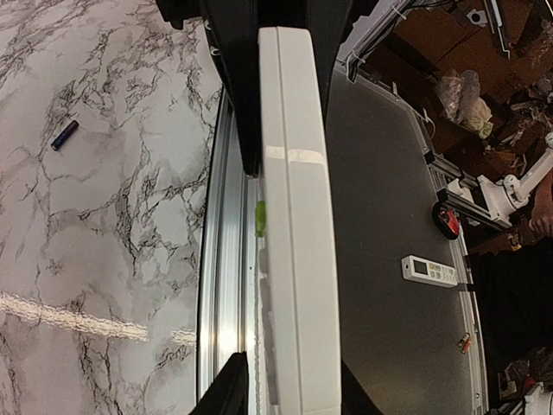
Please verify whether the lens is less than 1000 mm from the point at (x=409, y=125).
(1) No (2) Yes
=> 2
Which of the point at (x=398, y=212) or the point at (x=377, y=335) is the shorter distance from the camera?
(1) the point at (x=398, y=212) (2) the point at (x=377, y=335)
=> 2
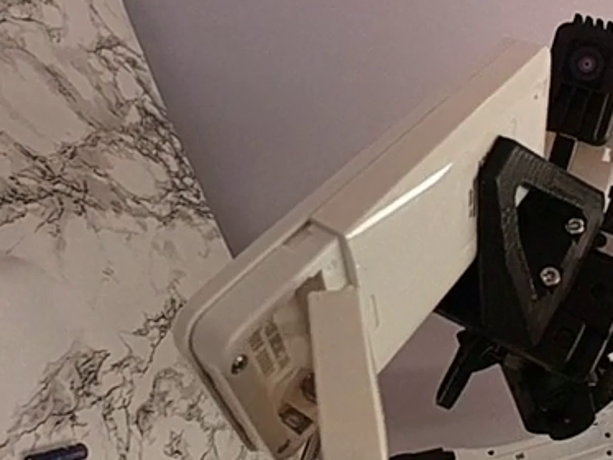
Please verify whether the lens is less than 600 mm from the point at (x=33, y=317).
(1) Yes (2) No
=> 1
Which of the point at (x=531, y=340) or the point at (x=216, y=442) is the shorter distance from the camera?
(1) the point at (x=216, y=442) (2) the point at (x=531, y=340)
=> 2
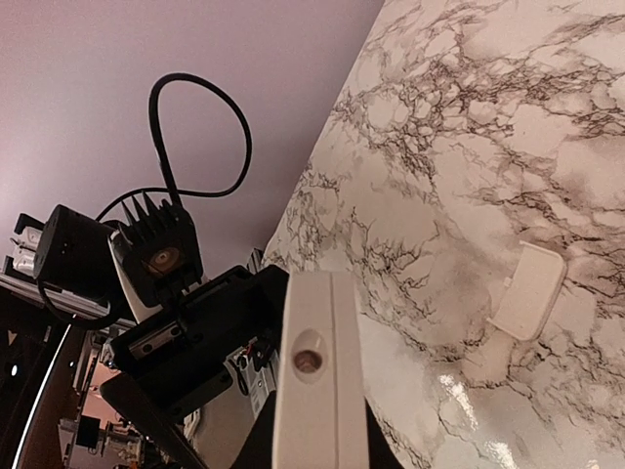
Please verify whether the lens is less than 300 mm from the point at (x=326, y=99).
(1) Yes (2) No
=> 2
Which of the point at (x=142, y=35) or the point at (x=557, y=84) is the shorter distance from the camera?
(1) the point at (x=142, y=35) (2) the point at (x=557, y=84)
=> 2
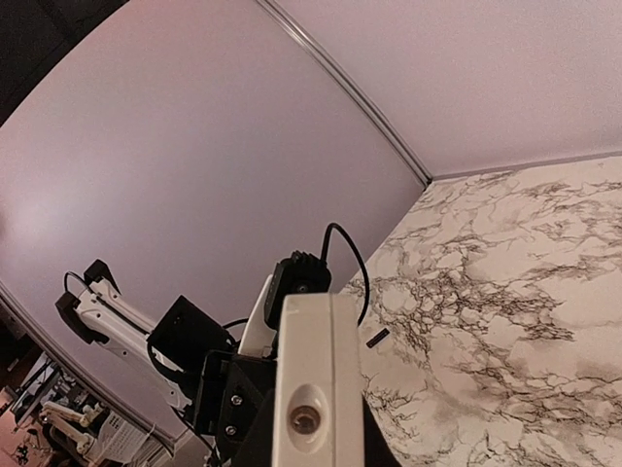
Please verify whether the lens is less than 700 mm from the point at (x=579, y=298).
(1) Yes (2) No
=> 1
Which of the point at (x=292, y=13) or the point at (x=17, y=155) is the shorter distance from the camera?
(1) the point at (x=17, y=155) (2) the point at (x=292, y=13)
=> 1
